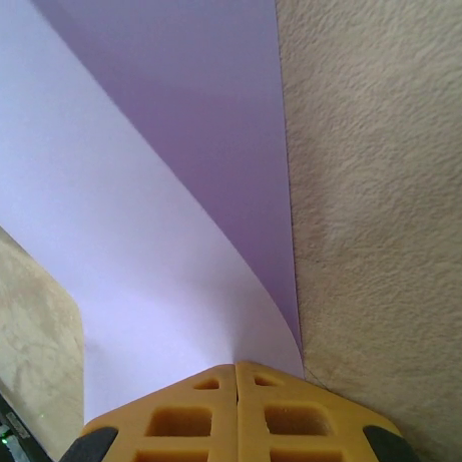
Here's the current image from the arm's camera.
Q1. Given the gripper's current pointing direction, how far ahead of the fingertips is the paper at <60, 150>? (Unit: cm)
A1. About 4.2 cm, forward only.

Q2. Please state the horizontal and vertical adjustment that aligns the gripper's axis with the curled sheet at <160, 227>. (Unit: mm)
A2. Move the gripper 19 mm left and 34 mm up.

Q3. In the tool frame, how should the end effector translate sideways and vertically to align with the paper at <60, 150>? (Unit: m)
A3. The alignment correction needed for the paper at <60, 150> in the tool frame is 0.053 m left and 0.044 m up.

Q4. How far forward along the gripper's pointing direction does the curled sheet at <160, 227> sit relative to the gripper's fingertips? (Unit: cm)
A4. Around 1.3 cm to go.

